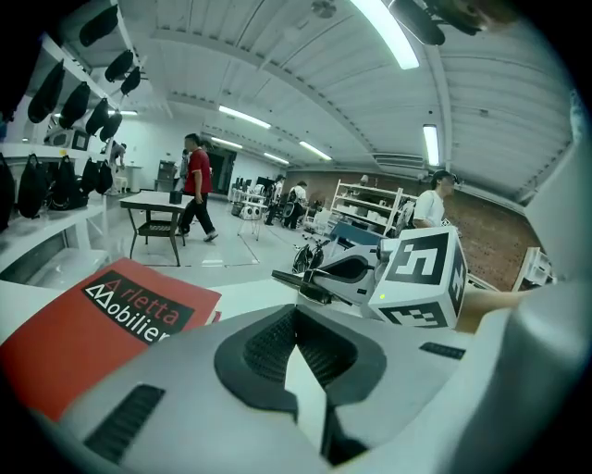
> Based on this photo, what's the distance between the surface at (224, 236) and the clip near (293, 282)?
2.51 m.
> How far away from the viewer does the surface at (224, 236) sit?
2.41 m.
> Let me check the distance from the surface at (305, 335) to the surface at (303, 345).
0.01 m.
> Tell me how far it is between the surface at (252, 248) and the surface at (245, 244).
0.16 m.
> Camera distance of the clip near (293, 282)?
0.24 m.
